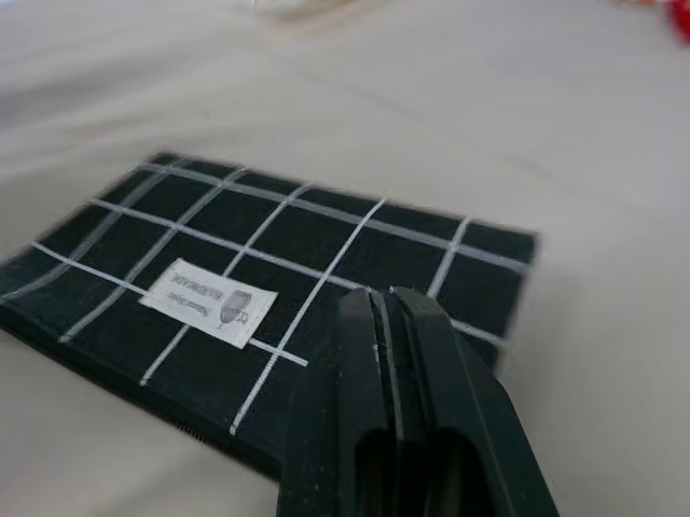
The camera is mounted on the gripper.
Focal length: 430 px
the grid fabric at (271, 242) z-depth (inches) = 7.3
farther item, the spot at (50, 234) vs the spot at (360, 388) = spot at (50, 234)
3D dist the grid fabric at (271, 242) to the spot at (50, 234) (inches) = 4.5
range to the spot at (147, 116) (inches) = 12.8
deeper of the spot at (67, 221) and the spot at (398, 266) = spot at (67, 221)
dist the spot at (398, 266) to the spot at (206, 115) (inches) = 8.8
